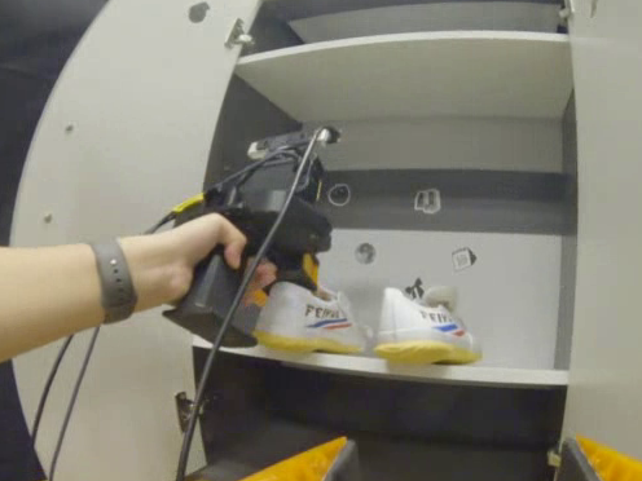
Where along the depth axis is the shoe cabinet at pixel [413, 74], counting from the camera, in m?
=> It's roughly 0.564 m from the lens.
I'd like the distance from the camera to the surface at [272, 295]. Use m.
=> Roughly 0.455 m from the viewpoint.
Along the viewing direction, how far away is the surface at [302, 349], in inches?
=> 17.8 in, roughly.
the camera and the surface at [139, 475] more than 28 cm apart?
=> Yes.
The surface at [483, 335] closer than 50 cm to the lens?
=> No.
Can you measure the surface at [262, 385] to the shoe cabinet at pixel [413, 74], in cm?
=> Looks like 61.3 cm.
